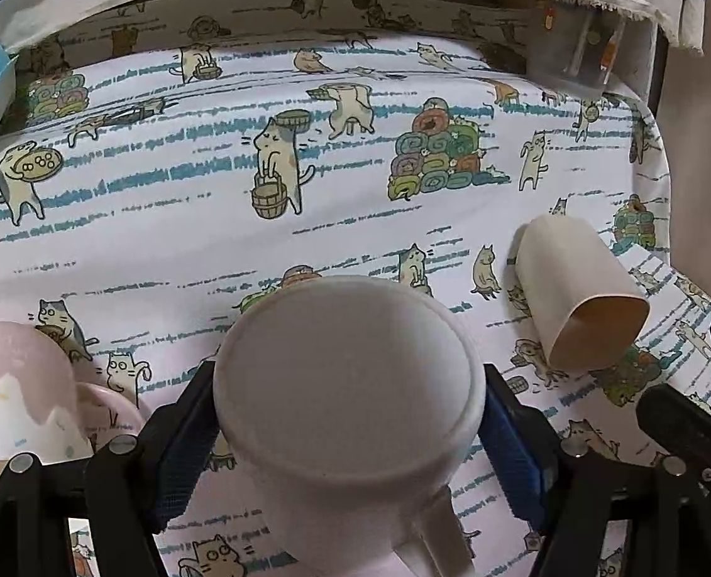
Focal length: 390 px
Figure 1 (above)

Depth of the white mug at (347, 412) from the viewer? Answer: 8.9cm
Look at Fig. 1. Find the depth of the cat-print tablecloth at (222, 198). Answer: 18.0cm
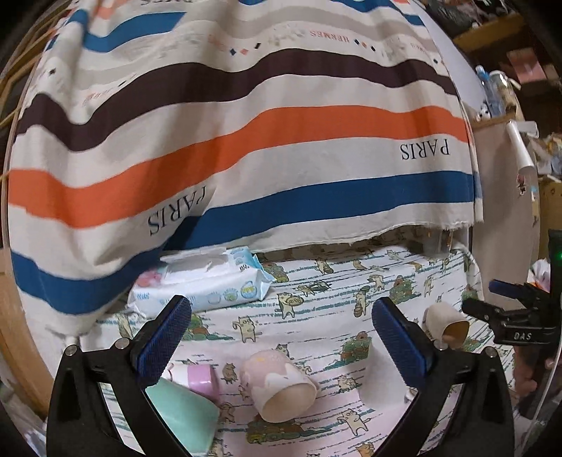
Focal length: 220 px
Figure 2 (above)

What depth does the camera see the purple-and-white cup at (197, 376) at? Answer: 24.7cm
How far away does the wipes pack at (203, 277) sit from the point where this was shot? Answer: 28.4cm
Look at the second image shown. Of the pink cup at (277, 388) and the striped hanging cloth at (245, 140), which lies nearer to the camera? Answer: The pink cup
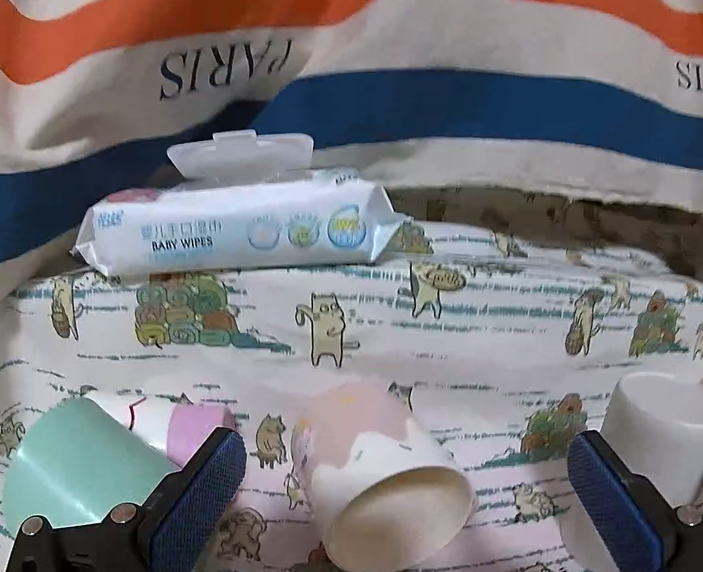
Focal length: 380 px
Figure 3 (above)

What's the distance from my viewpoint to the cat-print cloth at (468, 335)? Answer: 25.7cm
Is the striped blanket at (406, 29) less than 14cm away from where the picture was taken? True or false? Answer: False
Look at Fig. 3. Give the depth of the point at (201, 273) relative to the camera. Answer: 23.7cm
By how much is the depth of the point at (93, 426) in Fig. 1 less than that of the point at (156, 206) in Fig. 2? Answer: 7.6cm
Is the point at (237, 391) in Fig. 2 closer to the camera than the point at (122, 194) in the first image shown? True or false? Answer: False
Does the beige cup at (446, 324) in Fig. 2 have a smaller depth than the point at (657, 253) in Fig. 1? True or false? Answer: True
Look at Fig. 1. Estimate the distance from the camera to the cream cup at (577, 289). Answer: 20.6cm
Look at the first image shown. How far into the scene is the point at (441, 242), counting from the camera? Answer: 27.2cm
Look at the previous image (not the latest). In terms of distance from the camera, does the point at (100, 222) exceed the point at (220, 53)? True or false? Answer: False
